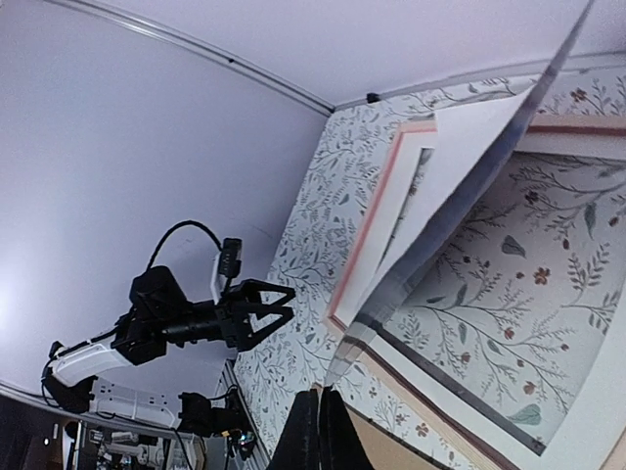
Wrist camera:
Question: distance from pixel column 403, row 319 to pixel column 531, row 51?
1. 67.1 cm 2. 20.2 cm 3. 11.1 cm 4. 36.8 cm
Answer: 4

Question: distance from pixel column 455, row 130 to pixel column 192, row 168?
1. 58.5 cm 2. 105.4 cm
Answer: 1

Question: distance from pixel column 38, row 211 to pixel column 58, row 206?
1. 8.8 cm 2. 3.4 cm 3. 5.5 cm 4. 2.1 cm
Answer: 3

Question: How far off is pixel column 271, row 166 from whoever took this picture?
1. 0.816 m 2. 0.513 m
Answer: 1

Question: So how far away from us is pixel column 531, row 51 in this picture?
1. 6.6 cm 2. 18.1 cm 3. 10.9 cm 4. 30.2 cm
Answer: 4

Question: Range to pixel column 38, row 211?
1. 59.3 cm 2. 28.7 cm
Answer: 1

